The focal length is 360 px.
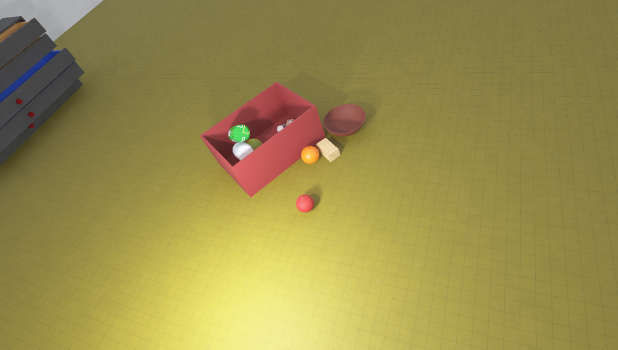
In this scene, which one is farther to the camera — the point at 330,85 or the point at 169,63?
the point at 169,63

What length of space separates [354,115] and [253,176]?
48.0 cm

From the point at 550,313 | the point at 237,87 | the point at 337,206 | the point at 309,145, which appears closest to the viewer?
the point at 550,313

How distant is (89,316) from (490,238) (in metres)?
1.29

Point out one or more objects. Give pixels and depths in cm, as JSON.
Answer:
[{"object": "bowl", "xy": [345, 119], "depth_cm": 145.2}, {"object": "can", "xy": [242, 150], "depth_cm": 127.8}, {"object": "block", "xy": [328, 149], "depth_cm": 132.6}]

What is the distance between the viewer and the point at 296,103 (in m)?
1.41

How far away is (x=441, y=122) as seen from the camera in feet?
4.33

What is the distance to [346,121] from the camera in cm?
144.7

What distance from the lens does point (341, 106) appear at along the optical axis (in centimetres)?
144.0

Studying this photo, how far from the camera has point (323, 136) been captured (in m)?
1.41

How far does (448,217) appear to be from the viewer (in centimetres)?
107.8

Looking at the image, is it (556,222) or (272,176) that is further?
(272,176)

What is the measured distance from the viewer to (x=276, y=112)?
5.019ft

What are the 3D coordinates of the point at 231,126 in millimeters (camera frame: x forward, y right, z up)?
(1422, -310, 194)

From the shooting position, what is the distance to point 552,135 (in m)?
1.16

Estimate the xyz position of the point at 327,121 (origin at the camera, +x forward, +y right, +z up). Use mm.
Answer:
(1428, 75, 215)

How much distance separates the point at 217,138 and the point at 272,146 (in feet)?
0.91

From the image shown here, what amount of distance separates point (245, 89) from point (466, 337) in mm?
1421
